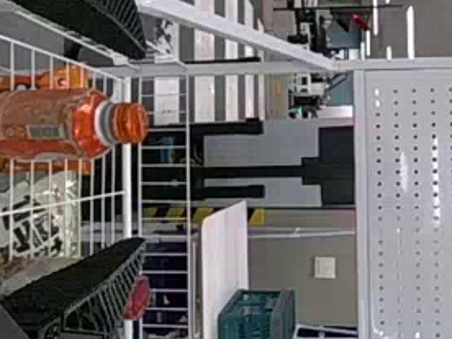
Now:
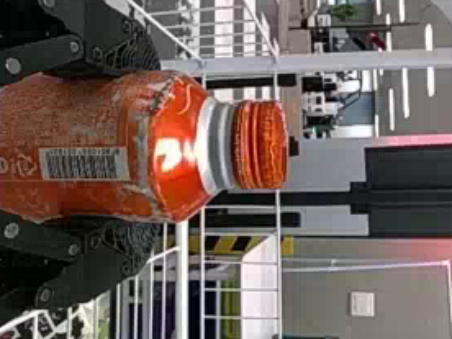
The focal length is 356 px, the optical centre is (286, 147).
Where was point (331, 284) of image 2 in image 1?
[296, 249]
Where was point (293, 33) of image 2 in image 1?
[278, 14]
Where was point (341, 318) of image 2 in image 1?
[305, 279]
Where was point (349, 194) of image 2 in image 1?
[301, 167]
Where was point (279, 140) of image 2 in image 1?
[134, 122]
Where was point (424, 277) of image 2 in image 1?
hidden
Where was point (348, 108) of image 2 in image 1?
[334, 89]
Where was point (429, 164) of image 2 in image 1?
hidden
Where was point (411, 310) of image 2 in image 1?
hidden
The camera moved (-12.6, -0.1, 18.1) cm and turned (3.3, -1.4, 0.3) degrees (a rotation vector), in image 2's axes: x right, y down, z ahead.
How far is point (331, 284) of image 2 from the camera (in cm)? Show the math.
Match in image 1: (296, 249)
Lens distortion: small
Corrected for the turn = (296, 249) rotated by (-3.3, 1.4, -0.3) degrees = (306, 272)
Shift in x = 306 - 331 = -25 px
Pixels from centre = 306 - 286 = 20 px
Depth = (focal length * move right - pixels from centre * move ahead) / shift = (356 * (-12.6) - 20 * 18.1) / (-25) = (-4485.6 - 362) / (-25) = -4847.6 / (-25) = 193.9 cm
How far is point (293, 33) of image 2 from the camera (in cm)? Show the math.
Match in image 1: (278, 14)
Lens distortion: small
Corrected for the turn = (278, 14) rotated by (-3.3, 1.4, -0.3) degrees = (286, 37)
Shift in x = 286 - 293 = -7 px, too small to triangulate
Depth by eye ≈ 652.3 cm
